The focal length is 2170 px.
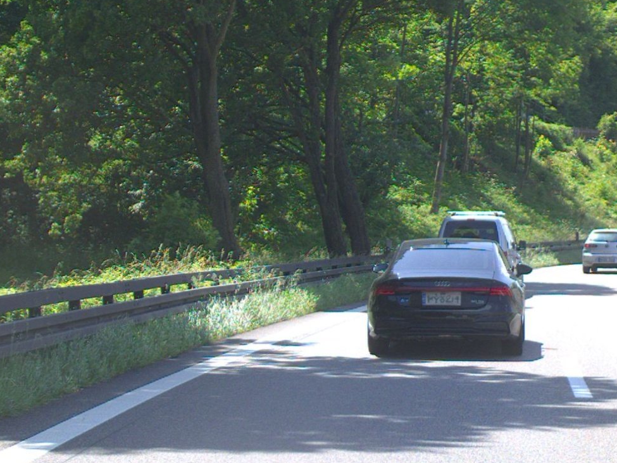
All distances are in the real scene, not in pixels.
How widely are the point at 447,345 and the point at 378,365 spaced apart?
13.4 ft

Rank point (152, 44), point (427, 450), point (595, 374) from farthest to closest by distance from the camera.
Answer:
1. point (152, 44)
2. point (595, 374)
3. point (427, 450)

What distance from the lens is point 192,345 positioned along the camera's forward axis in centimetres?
2596

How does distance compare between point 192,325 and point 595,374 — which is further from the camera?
point 192,325

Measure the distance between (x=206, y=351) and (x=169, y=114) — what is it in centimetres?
2244

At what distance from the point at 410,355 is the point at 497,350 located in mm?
1743

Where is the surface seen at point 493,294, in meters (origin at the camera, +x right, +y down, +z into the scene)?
(2.11, 0.72, 24.81)

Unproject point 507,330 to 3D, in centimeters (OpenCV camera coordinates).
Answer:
(228, 113, 2474)

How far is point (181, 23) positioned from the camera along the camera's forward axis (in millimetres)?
46620

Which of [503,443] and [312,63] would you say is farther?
[312,63]

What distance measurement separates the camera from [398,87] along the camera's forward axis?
251 ft

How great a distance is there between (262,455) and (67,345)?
6898mm

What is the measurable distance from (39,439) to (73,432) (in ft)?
2.30

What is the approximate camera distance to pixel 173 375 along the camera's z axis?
2222 centimetres

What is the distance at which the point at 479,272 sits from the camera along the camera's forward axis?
2480cm

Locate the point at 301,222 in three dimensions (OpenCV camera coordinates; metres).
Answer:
(-0.24, -0.31, 74.50)

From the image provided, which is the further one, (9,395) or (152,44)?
(152,44)

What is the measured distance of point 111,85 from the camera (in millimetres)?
46399

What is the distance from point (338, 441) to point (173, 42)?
1423 inches

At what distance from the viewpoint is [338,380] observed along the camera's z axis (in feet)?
70.8

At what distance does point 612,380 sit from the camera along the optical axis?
21998 mm

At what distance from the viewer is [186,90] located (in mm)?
49942

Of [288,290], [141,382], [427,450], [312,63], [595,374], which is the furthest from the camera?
[312,63]
